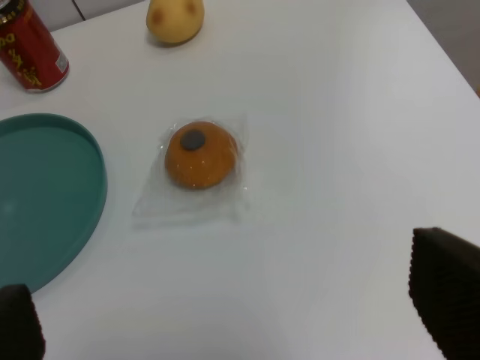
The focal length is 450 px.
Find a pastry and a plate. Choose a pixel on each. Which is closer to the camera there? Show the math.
Pastry: at (200, 157), depth ≈ 41.5 cm
Plate: at (52, 165), depth ≈ 48.0 cm
Comparison: 41.5 < 48.0
Answer: pastry
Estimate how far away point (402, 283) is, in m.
0.351
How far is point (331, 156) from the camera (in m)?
0.432
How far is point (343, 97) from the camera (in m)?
0.474
